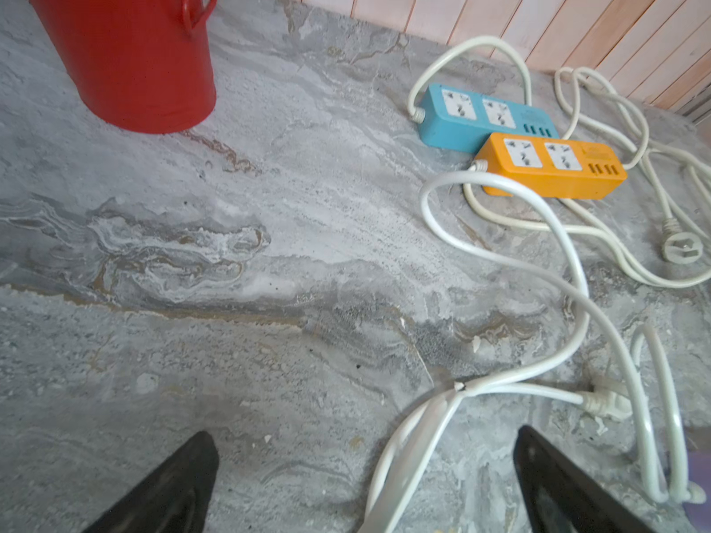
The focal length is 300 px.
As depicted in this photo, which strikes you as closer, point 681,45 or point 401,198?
point 401,198

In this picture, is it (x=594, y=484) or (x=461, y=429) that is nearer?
(x=594, y=484)

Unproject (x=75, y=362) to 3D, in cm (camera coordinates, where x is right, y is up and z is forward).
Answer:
(-14.4, -4.7, 15.9)

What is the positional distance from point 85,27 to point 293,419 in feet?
0.75

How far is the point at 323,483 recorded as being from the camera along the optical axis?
6.47 inches

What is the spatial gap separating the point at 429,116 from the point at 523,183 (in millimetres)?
111

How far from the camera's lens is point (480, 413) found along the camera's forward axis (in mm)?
205

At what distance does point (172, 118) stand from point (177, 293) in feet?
0.41

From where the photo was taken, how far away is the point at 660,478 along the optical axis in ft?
0.68

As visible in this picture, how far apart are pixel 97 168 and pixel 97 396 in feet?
0.45

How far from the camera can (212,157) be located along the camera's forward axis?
0.23 meters

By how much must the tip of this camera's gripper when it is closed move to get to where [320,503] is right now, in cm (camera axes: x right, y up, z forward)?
(-2.2, -6.8, 6.6)

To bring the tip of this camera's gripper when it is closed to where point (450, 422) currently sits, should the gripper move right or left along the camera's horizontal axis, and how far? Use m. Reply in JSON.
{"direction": "right", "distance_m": 0.061}

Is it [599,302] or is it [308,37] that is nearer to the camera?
[599,302]

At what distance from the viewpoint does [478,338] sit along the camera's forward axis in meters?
0.23

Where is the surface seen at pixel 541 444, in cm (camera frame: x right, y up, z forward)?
(5.1, -4.6, 7.9)

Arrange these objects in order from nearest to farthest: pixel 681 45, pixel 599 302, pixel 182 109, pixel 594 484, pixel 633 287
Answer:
pixel 594 484, pixel 182 109, pixel 599 302, pixel 633 287, pixel 681 45

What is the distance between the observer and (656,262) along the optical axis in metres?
0.33

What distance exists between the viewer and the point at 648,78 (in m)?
0.52

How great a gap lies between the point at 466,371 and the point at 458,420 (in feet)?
0.11

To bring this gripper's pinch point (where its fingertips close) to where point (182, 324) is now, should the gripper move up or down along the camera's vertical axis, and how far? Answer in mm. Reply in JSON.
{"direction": "up", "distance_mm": 20}

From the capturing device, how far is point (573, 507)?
6.4 cm

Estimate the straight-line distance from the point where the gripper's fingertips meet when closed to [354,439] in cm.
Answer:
9.5

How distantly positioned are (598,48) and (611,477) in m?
0.57

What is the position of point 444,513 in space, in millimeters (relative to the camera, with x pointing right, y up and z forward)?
(53, -138, 174)

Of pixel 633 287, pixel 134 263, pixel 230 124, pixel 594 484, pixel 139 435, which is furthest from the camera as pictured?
pixel 633 287

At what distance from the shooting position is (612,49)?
0.47 metres
